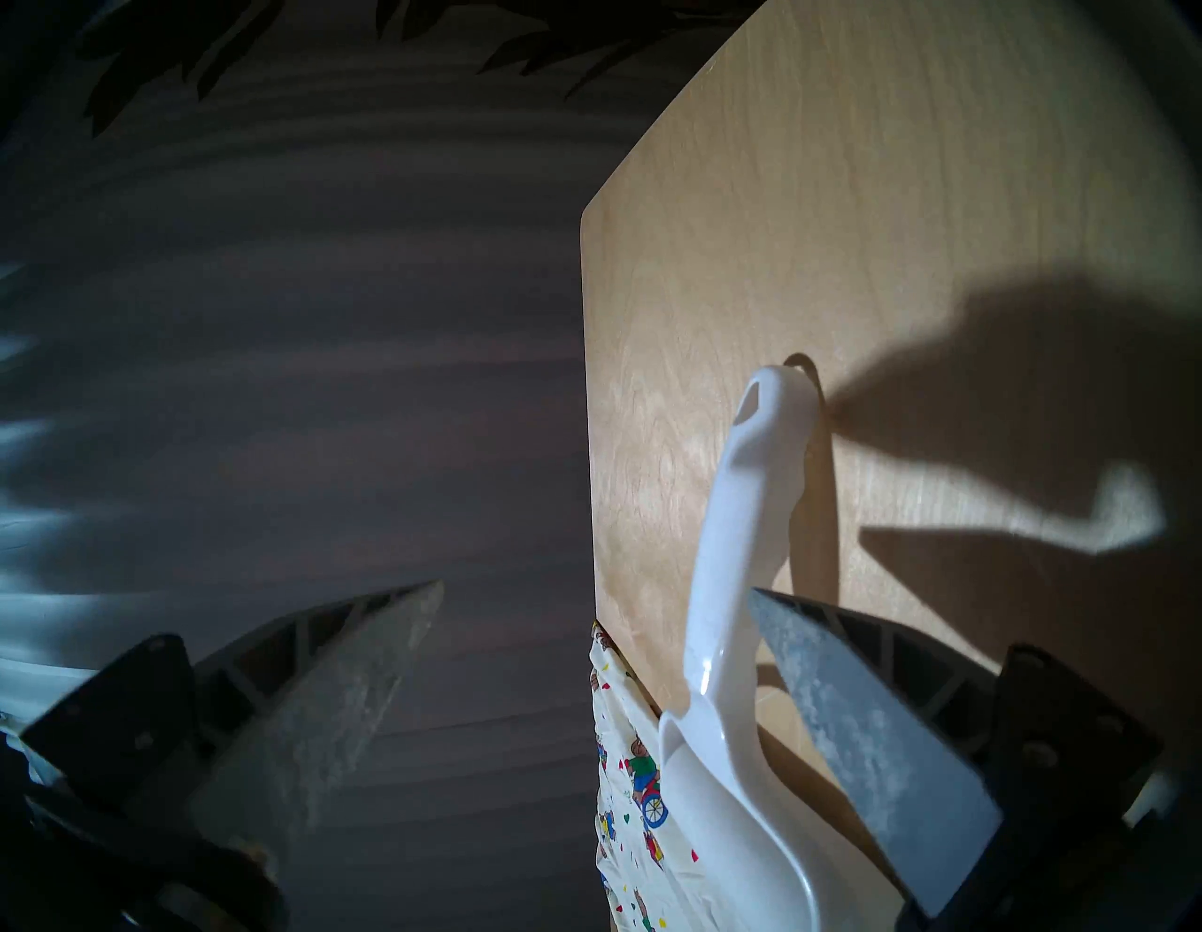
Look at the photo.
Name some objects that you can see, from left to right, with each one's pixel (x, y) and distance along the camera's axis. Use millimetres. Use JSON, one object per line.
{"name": "gray curtain", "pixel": [306, 332], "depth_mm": 844}
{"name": "colorful patterned cloth", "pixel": [653, 880], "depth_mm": 313}
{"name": "white plastic scoop", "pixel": [777, 865], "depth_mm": 117}

